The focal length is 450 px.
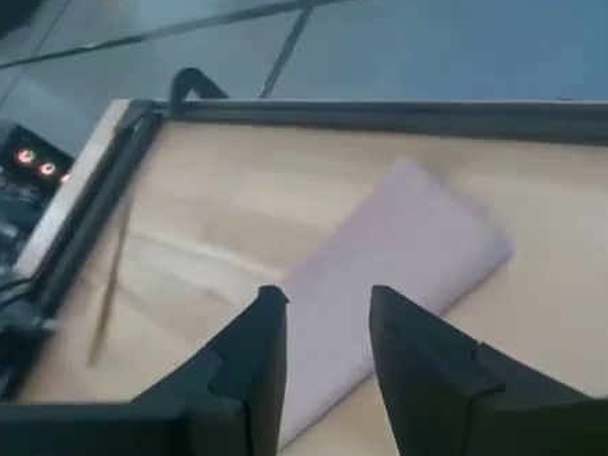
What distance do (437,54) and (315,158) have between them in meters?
1.293

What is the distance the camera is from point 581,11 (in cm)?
131.0

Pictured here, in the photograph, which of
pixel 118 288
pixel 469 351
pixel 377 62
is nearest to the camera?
pixel 469 351

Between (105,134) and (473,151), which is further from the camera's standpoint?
(105,134)

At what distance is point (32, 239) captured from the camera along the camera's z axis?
68.7cm

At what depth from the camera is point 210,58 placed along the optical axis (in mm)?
2361

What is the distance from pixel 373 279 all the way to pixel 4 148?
211.2cm

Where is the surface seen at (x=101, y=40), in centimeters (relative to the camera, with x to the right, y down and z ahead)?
(-148.2, -137.0, 324.4)

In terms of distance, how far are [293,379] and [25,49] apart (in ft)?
15.678

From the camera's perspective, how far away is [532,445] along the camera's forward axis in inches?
1.97

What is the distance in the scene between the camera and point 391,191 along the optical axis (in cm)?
36.6

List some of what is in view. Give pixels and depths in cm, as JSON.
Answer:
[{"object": "napkin", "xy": [398, 248], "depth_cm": 34.0}]

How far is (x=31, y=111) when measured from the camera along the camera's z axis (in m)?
3.550

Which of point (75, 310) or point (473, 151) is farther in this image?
point (75, 310)

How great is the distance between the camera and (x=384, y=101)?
392mm

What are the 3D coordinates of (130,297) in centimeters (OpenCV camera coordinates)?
(-19.3, 7.8, 49.4)

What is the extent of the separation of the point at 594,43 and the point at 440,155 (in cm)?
121.2

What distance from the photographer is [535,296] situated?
275 millimetres
